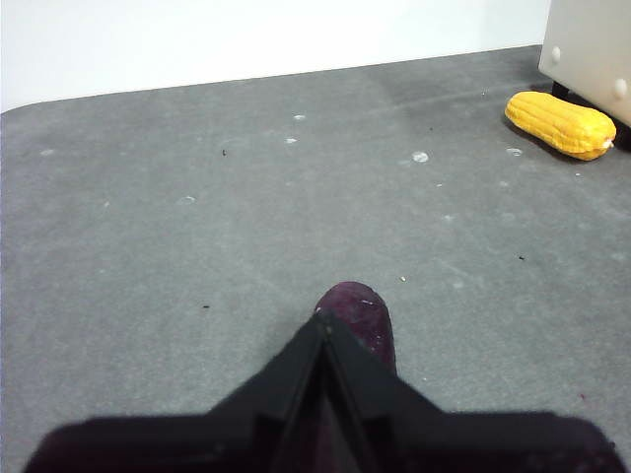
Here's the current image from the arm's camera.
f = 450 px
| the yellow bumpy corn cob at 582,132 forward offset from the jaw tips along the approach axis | 0.297 meters |
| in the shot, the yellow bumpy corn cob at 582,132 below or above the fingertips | above |
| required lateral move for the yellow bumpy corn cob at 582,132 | right |
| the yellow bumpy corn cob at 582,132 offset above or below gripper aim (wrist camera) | 0.019 meters up |
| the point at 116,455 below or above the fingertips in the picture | below |
